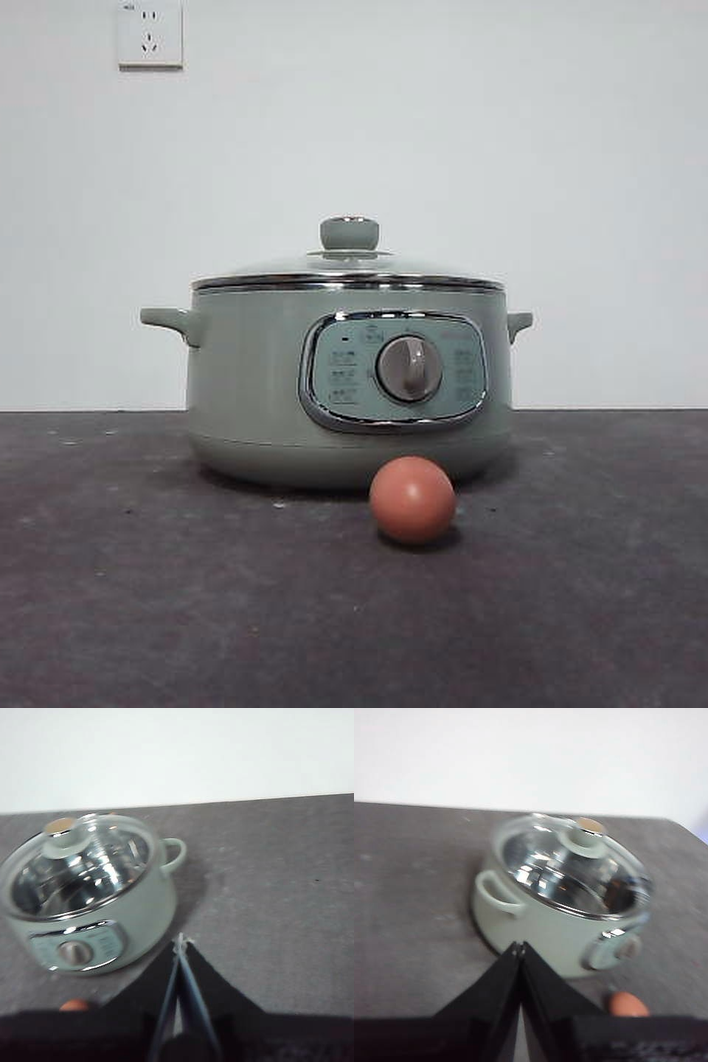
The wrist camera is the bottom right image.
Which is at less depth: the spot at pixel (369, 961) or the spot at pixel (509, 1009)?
The spot at pixel (509, 1009)
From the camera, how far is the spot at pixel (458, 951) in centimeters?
45.5 cm
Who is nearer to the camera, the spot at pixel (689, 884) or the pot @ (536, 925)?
The pot @ (536, 925)
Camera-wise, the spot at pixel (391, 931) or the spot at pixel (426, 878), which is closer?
The spot at pixel (391, 931)
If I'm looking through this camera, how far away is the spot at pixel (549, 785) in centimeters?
85.5 cm
